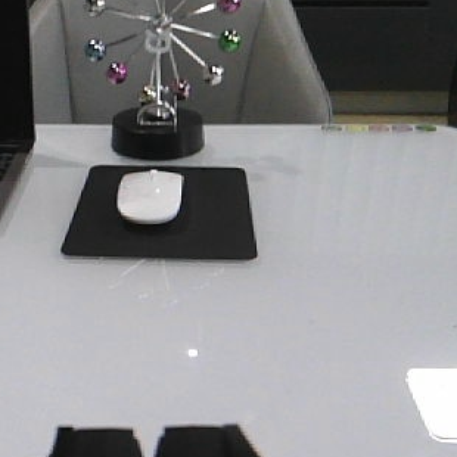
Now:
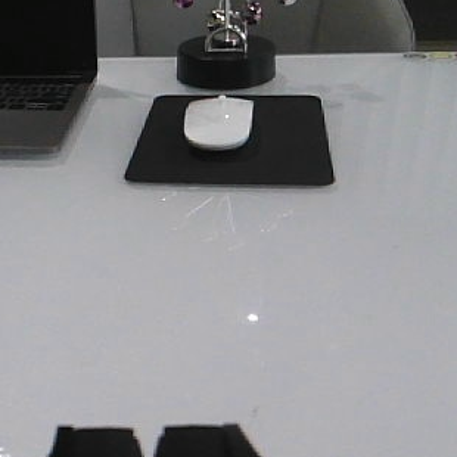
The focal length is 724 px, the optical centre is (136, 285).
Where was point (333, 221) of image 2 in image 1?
[257, 295]
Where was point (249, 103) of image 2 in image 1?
[179, 178]
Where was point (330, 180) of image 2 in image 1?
[254, 254]
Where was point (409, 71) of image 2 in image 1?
[326, 143]
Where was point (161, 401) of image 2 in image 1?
out of view
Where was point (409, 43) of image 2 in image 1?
[326, 115]
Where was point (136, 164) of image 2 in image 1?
[72, 237]
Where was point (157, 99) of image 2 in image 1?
[92, 169]
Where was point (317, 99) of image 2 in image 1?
[242, 171]
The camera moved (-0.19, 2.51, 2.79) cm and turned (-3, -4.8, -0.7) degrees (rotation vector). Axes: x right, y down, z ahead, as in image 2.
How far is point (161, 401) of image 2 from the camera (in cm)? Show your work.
Match in image 1: out of view, so can't triangulate
Depth by eye: about 36.0 cm
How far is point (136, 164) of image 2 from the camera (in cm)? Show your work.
Match in image 1: (72, 237)
Lens distortion: small
Without the rotation = (72, 237) rotated by (3, 4.8, 0.7) degrees = (133, 199)
Disparity in y = 199 - 164 = 35 px
Pixels from centre = 199 - 285 = -86 px
Depth = (focal length * move down - pixels from centre * move ahead) / disparity = (724 * 2.51 - (-86) * 2.79) / 35 = (1817.24 - (-239.94)) / 35 = 2057.18 / 35 = 58.8 cm
